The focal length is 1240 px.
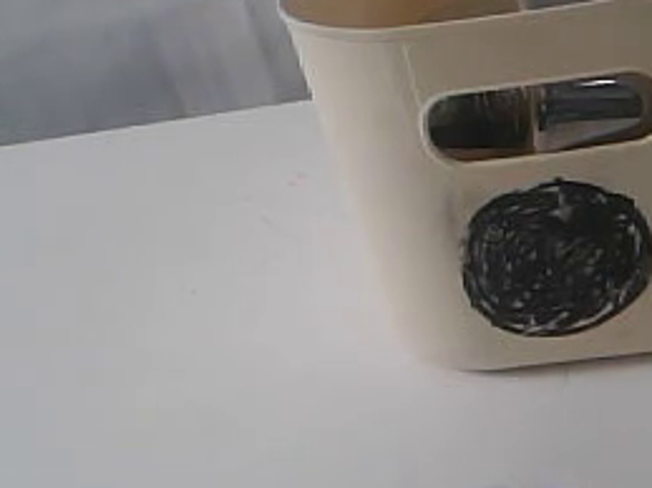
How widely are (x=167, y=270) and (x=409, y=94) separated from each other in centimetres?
23.8

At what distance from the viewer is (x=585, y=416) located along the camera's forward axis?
424mm

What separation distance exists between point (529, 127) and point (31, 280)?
29.8 centimetres

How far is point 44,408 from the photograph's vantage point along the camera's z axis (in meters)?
0.52

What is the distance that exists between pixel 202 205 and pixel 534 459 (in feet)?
0.96

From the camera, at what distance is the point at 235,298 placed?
22.00 inches

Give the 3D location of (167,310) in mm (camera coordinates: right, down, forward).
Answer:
(-69, 29, 564)

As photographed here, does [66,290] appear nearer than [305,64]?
No

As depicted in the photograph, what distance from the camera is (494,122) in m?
0.41

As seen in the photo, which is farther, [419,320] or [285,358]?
[285,358]

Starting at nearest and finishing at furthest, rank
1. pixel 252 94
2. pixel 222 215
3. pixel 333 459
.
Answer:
1. pixel 333 459
2. pixel 222 215
3. pixel 252 94

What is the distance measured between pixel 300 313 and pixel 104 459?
0.343ft

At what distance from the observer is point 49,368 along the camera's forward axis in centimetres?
54.5

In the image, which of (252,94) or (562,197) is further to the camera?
(252,94)

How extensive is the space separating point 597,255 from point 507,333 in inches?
1.87

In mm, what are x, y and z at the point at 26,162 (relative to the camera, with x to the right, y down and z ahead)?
(-171, -47, 758)

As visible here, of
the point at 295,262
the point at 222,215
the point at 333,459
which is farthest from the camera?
the point at 222,215

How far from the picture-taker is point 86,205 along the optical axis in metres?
0.69

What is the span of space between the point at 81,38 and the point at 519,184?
48.4 cm

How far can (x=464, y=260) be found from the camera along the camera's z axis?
0.43 m

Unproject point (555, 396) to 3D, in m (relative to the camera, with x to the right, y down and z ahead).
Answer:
(0.082, 0.055, 0.439)

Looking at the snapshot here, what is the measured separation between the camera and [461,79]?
0.38 metres

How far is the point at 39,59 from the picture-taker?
83.5 centimetres
